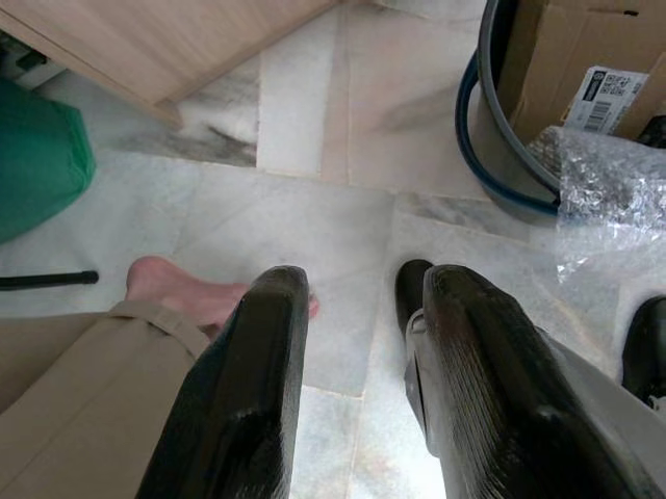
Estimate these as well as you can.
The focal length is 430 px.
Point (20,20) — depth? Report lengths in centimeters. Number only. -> 40.0
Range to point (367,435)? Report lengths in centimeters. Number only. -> 63.2
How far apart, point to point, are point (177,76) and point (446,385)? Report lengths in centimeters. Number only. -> 61.6
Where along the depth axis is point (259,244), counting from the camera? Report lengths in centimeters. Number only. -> 70.0
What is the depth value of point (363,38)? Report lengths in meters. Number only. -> 0.678
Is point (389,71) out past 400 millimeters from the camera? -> yes
